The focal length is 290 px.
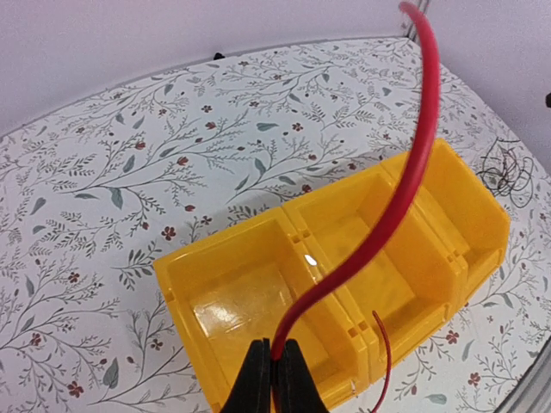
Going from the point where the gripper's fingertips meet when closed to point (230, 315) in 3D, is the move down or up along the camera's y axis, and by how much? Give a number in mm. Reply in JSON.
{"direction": "down", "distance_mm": 59}

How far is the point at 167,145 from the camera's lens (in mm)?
386

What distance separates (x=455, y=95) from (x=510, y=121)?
0.606 feet

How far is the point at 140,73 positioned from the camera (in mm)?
488

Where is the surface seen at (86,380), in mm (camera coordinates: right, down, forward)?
(-190, 182, 219)

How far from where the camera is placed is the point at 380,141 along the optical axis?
1.383 feet

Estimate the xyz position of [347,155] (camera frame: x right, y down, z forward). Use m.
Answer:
(0.105, -0.066, 0.400)

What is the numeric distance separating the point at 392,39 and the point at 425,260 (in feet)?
2.08

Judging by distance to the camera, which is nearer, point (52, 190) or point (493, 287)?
point (493, 287)

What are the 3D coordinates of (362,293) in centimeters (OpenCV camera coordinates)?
(9.5, 9.8, 29.4)

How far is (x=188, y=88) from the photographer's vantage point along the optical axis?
459 mm

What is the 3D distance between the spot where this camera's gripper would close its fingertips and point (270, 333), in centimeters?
18.8

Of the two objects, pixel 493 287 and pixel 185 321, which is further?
pixel 493 287

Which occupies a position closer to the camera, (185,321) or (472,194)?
(185,321)

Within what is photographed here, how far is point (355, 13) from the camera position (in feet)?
1.92

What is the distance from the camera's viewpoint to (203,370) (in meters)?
0.18

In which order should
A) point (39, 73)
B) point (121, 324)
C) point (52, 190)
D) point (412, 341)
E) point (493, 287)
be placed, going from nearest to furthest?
point (412, 341) → point (121, 324) → point (493, 287) → point (52, 190) → point (39, 73)

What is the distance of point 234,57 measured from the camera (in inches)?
20.40

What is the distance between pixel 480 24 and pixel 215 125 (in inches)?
26.65

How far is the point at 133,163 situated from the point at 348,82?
0.39m

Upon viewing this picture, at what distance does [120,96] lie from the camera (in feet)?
1.45

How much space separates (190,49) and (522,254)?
680mm

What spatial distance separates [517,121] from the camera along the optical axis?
51.9cm

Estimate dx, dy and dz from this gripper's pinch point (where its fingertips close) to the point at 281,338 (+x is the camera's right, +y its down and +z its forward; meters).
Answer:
(0.002, -0.012, -0.014)

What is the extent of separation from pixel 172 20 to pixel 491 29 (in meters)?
0.71

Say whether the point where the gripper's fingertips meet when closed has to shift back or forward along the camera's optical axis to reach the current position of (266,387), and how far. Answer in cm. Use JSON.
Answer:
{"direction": "back", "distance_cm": 2.7}

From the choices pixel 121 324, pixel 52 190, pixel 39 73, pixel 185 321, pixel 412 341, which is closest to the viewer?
pixel 185 321
